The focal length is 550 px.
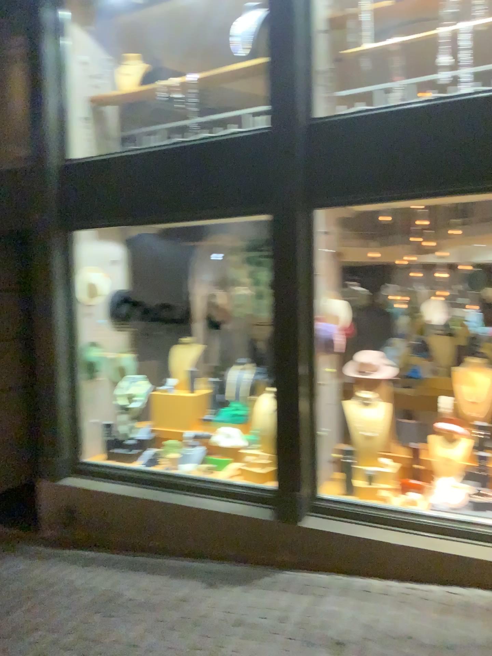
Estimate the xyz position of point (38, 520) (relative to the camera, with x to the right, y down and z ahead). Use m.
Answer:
(-1.69, 1.63, 4.47)

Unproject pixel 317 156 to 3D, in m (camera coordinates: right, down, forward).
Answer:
(0.43, -0.98, 3.26)

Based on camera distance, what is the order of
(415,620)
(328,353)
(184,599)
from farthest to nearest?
(328,353)
(184,599)
(415,620)

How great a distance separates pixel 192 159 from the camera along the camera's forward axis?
371 centimetres

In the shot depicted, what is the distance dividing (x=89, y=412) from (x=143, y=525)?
101 centimetres

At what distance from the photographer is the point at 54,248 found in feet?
13.8

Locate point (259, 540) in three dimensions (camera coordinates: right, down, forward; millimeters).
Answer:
(87, 1383, 3434)

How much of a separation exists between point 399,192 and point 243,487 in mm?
2120

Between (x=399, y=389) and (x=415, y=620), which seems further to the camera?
(x=399, y=389)

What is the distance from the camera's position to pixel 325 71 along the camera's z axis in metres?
3.35

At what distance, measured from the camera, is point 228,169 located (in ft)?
11.7

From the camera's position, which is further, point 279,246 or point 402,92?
point 402,92

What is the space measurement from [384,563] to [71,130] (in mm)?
3679

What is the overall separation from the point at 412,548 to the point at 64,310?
293 centimetres

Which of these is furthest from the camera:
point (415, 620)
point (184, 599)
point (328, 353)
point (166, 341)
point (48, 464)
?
point (166, 341)

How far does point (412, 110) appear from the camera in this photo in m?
2.99

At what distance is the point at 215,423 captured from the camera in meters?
4.59

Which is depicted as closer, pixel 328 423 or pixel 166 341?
pixel 328 423

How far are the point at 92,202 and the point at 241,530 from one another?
2585 mm

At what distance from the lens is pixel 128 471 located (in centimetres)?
409

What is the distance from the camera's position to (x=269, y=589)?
9.96ft

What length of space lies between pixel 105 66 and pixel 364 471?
12.2 ft

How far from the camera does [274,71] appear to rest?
131 inches
